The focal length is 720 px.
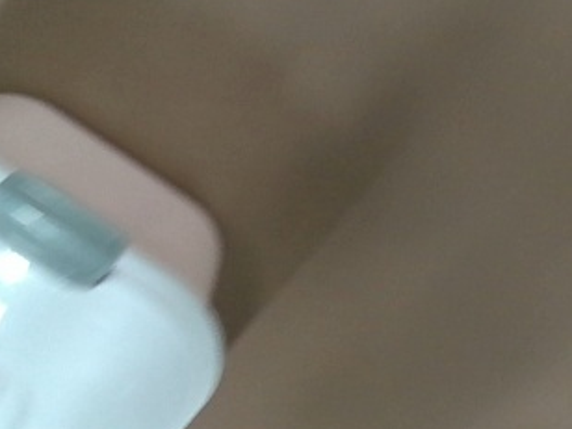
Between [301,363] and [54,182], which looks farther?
[301,363]

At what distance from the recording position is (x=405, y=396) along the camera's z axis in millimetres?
593

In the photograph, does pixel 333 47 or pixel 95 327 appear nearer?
pixel 95 327

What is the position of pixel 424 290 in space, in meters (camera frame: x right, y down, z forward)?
(0.107, 0.059, 0.544)

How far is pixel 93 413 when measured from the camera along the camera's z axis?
43.1 cm

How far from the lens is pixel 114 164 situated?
0.496m

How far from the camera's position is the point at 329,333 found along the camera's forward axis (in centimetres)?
57.3

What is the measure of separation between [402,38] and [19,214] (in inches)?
9.85

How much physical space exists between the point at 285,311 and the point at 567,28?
293mm

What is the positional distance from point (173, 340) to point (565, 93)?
0.295 meters

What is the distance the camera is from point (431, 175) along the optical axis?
502 millimetres

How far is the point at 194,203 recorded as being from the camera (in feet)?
1.737

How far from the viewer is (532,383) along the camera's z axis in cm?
57.1

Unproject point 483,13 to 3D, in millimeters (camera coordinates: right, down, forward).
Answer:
(125, -127, 448)

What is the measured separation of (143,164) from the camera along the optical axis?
20.74 inches

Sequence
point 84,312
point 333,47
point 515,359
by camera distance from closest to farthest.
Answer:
point 84,312, point 333,47, point 515,359

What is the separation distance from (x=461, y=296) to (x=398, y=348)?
7.0cm

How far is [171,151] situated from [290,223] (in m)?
0.098

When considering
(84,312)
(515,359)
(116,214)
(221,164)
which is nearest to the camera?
(84,312)

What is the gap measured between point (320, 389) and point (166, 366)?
8.80 inches

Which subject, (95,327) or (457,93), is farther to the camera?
(457,93)

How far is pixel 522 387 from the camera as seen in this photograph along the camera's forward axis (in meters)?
0.574

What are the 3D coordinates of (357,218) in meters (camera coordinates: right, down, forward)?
(0.053, 0.003, 0.524)
